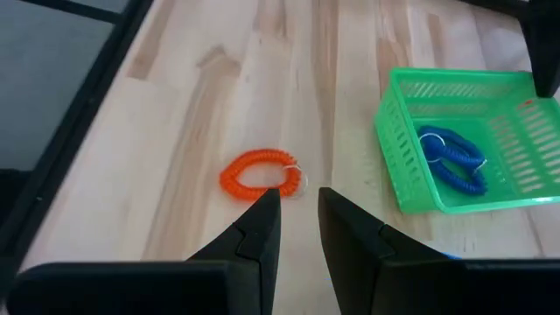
how far is the red coil located at (261, 175) off the gripper centerline, left or right? Left 2.4 cm.
How much does the wrist need to advance for the fingertips to be even with the red coil located at (261, 175)? 10.2 cm.
